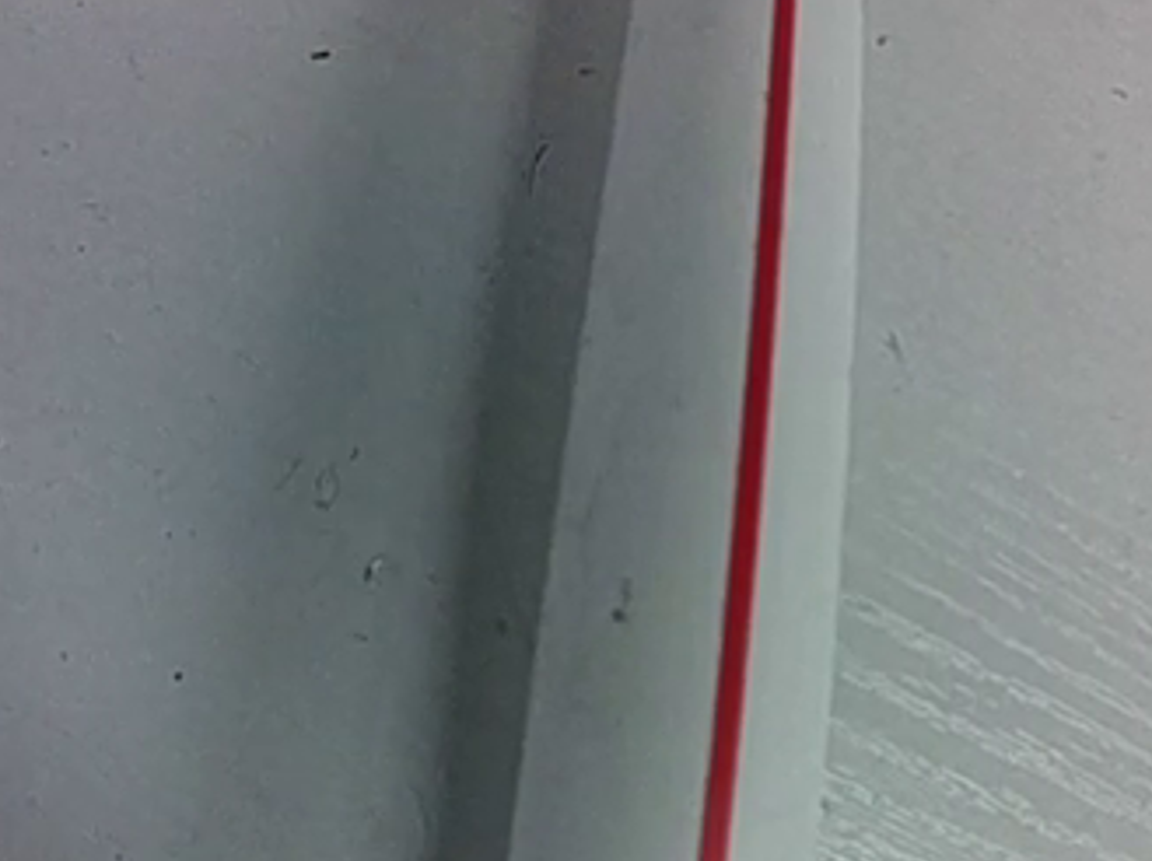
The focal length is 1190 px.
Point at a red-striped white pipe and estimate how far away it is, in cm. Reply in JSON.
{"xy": [674, 740], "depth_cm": 9.9}
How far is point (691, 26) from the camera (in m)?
0.13
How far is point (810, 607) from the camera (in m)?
0.11
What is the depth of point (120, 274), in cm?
10.5
